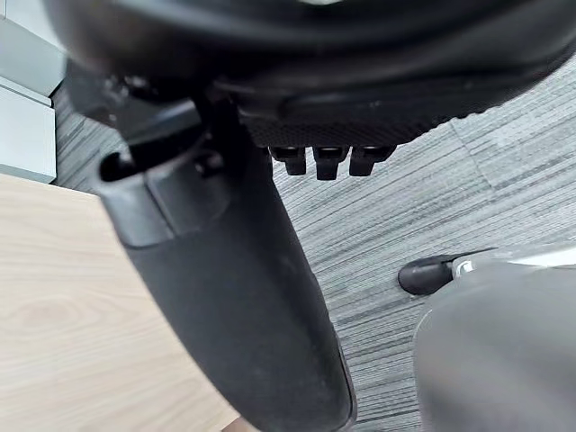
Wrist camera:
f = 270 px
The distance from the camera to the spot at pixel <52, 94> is 137 cm.
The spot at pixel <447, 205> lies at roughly 55 cm from the camera.
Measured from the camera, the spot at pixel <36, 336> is 32 cm away.
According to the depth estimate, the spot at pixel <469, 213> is 53 cm from the camera.
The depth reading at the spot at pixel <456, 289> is 19 cm.
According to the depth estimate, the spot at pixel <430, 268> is 52 cm from the camera.
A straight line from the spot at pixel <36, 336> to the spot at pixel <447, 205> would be 68 cm long.
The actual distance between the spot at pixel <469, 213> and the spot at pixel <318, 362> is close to 58 cm.
